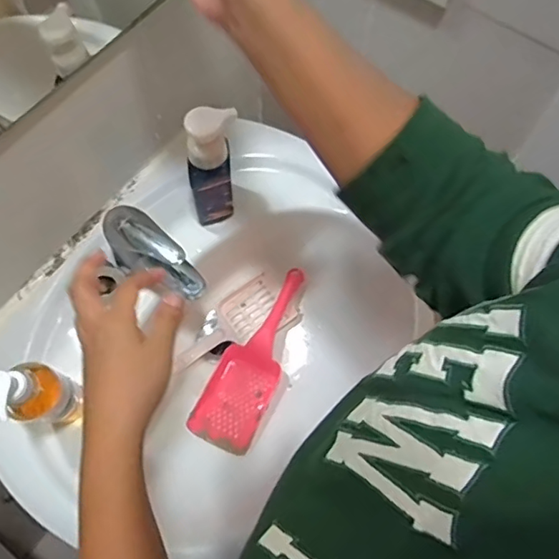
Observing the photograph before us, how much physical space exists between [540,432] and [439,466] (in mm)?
44

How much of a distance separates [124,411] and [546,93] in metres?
0.500

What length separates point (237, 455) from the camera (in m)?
0.721

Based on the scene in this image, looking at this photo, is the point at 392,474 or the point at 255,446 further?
the point at 255,446

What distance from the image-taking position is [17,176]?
2.069 feet

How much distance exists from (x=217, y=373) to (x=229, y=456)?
112mm

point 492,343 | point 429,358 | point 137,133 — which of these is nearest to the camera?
point 492,343

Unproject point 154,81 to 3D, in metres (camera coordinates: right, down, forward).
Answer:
(-0.143, -0.226, 0.608)

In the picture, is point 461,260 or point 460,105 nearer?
point 461,260

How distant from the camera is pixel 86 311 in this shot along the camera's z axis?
414 mm

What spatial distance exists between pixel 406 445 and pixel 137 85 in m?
0.512

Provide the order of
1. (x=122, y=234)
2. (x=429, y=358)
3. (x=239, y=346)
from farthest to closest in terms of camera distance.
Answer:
(x=239, y=346), (x=122, y=234), (x=429, y=358)

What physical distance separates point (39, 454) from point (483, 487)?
530 mm

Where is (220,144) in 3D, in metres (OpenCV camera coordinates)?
(-0.065, -0.149, 0.593)

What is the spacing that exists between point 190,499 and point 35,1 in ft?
5.830

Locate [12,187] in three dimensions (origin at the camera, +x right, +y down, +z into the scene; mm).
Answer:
(-316, -109, 638)

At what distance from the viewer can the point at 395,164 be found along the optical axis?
335 millimetres

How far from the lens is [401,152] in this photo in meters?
0.332

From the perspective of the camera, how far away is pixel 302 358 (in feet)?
2.507

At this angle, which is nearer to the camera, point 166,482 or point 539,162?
point 539,162

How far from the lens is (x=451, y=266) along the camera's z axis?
0.346 m

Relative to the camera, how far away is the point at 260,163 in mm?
703

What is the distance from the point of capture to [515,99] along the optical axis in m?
0.567
